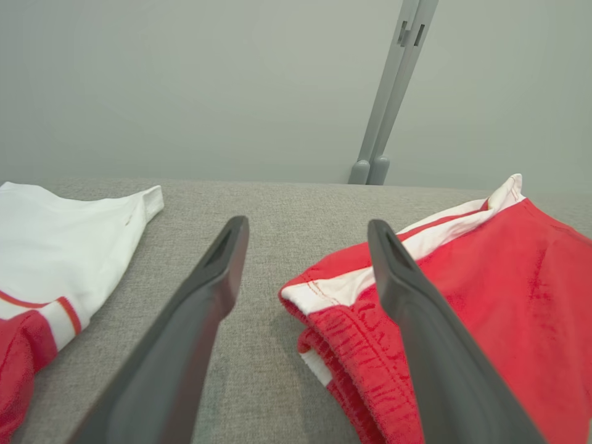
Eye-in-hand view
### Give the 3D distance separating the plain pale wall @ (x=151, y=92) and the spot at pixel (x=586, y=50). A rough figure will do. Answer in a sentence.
The estimated distance from the spot at pixel (x=586, y=50) to the plain pale wall @ (x=151, y=92) is 820 mm.

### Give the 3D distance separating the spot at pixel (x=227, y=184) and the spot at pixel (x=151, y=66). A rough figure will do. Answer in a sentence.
The estimated distance from the spot at pixel (x=151, y=66) to the spot at pixel (x=227, y=184) is 268 mm.

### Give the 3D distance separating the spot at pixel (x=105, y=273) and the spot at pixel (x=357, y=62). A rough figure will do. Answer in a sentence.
The estimated distance from the spot at pixel (x=357, y=62) to the spot at pixel (x=105, y=273) is 477 mm.

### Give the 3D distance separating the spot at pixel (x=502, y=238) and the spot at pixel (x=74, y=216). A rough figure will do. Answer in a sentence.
The estimated distance from the spot at pixel (x=74, y=216) to the spot at pixel (x=502, y=238) is 324 mm.

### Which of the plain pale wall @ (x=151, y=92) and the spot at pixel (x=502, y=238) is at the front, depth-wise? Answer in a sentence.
Of the plain pale wall @ (x=151, y=92) and the spot at pixel (x=502, y=238), the camera is closer to the spot at pixel (x=502, y=238).

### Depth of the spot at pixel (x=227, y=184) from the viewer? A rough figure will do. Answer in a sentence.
Measured from the camera, the spot at pixel (x=227, y=184) is 293 mm away.

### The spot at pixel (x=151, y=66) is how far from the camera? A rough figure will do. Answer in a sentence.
Measured from the camera, the spot at pixel (x=151, y=66) is 422 mm away.

